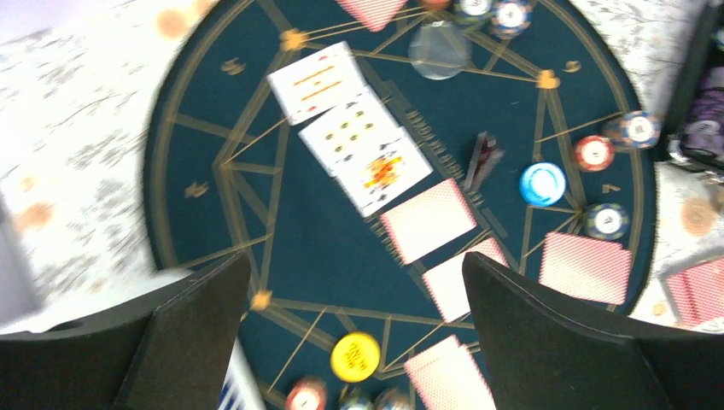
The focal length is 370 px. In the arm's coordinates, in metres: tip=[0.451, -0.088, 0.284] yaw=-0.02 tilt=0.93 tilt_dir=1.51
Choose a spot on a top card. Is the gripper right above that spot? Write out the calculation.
Top card: pixel (318, 81)
Spot straight below the gripper: (349, 238)
Offset right in the image ≈ -0.036 m
Offset up in the image ≈ 0.176 m
Image right, in the arm's axes = (cos(yaw), sin(yaw)) = (cos(-0.02), sin(-0.02)) = (1.000, -0.020)
Image up, in the arm's axes = (-sin(yaw), cos(yaw)) = (0.020, 1.000)
Move = offset right * image right + offset up * image up = -0.036 * (1.000, -0.020) + 0.176 * (0.020, 1.000) = (-0.032, 0.177) m
New position = tip + move = (0.451, -0.088) + (-0.032, 0.177) = (0.419, 0.089) m
Distance to move = sqrt((-0.032)^2 + 0.177^2) = 0.180 m
Lined up (within 0.02 m)? 0.180 >= 0.02, so no
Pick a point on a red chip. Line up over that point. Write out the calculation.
Red chip: pixel (594, 147)
Spot straight below the gripper: (349, 238)
Offset right in the image ≈ 0.278 m
Offset up in the image ≈ 0.104 m
Image right, in the arm's axes = (cos(yaw), sin(yaw)) = (cos(-0.02), sin(-0.02)) = (1.000, -0.020)
Image up, in the arm's axes = (-sin(yaw), cos(yaw)) = (0.020, 1.000)
Move = offset right * image right + offset up * image up = 0.278 * (1.000, -0.020) + 0.104 * (0.020, 1.000) = (0.280, 0.098) m
New position = tip + move = (0.451, -0.088) + (0.280, 0.098) = (0.731, 0.010) m
Distance to move = sqrt(0.280^2 + 0.098^2) = 0.297 m
Lined up to begin with (within 0.02 m)? 0.297 >= 0.02, so no
